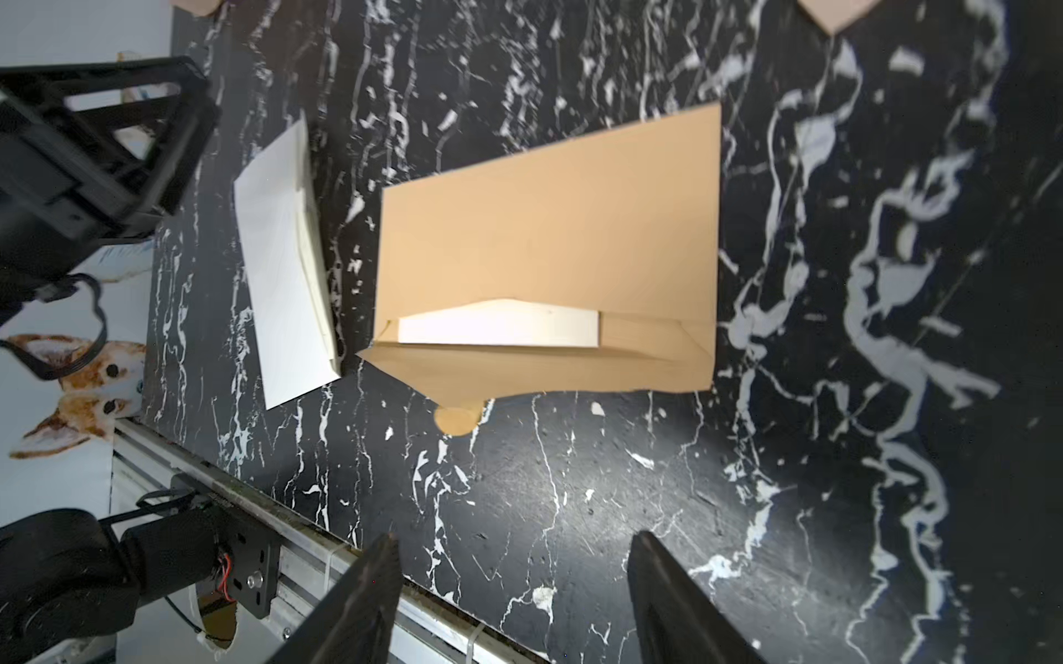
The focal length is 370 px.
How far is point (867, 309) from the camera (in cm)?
14.4
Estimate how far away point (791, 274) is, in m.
0.16
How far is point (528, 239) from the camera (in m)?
0.22
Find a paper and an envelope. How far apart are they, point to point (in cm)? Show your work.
Paper: at (274, 190), depth ~ 33.4 cm
Envelope: at (581, 222), depth ~ 20.2 cm
Gap across the image ~ 26.0 cm
Depth gap = 33.4 - 20.2 = 13.2 cm
Straight-line distance = sqrt(gap across the image**2 + depth gap**2) = sqrt(26.0**2 + 13.2**2) = 29.2 cm
